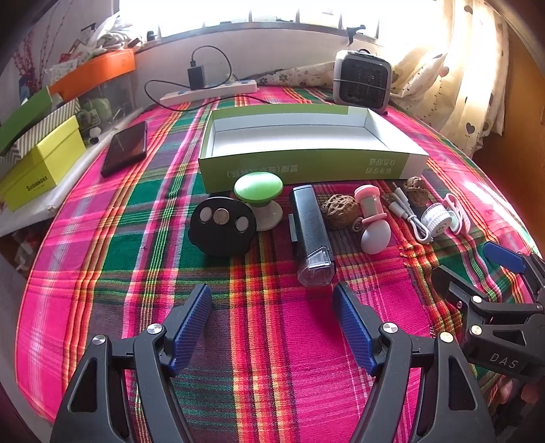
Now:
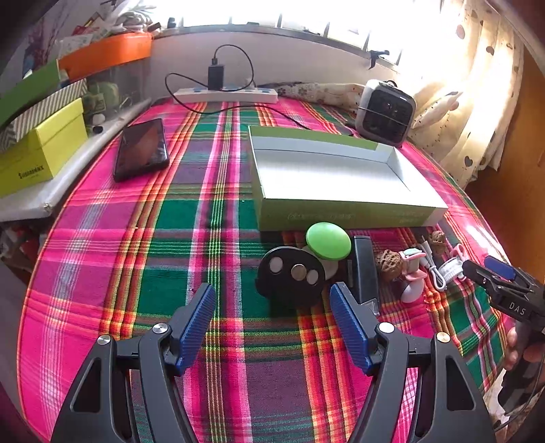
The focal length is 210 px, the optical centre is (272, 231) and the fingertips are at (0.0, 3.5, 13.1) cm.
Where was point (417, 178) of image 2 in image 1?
[394, 133]
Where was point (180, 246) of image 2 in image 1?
[142, 215]
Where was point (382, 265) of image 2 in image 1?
[328, 209]
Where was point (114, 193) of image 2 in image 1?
[101, 186]
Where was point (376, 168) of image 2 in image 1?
[350, 131]
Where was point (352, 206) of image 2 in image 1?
[297, 155]
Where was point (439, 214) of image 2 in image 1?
[419, 163]
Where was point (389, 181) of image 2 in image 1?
[364, 141]
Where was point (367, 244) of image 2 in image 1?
[310, 191]
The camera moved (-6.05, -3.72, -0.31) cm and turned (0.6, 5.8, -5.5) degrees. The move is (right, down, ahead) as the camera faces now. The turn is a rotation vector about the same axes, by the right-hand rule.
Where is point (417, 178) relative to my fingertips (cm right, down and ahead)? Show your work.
Match in image 1: (394, 133)
Lens distortion: too large to triangulate
Depth ≈ 24.7 cm
Right of the camera ≈ 21.2 cm
Down from the camera ≈ -7.8 cm
From the fingertips = (right, down, depth) - fingertips = (21.2, -7.8, 24.7) - (0.0, 3.5, 13.1) = (21.2, -11.3, 11.6) cm
Between the fingers? no
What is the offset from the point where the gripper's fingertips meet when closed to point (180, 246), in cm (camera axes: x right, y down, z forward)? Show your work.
Match in image 1: (142, 215)
Lens distortion: too large to triangulate
Depth ≈ 15.7 cm
Right of the camera ≈ -7.3 cm
Down from the camera ≈ 1.2 cm
From the fingertips = (right, down, depth) - fingertips = (-7.3, 1.2, 15.7) - (0.0, 3.5, 13.1) = (-7.3, -2.3, 2.6) cm
Between the fingers? no
